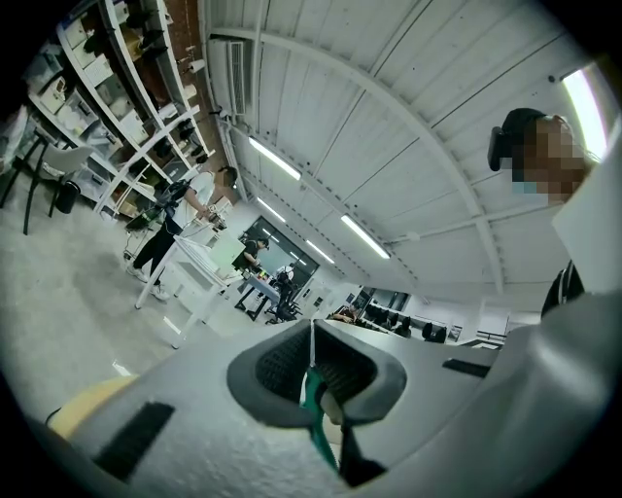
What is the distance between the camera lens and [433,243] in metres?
2.09

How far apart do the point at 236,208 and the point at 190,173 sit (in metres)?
3.00

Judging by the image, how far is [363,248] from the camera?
3832mm

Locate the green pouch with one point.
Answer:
(317, 423)

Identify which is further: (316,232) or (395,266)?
(316,232)

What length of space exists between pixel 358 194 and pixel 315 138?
3.867 ft

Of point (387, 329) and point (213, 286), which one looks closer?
point (213, 286)

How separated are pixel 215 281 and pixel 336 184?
97.86 inches

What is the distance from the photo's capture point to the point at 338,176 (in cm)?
241.1

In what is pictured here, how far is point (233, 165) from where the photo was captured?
3.68m

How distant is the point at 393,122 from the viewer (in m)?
1.17

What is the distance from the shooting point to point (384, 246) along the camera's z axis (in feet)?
10.31

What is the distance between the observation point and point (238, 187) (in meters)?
4.93

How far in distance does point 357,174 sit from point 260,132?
2.23 meters

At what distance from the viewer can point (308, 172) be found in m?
2.81

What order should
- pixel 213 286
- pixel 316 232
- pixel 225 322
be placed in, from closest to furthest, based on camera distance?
pixel 213 286
pixel 225 322
pixel 316 232

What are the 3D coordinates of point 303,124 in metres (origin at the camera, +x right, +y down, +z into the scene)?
(-0.114, -1.912, 1.890)

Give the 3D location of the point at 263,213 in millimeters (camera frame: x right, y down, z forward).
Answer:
(-1786, -1312, 5351)
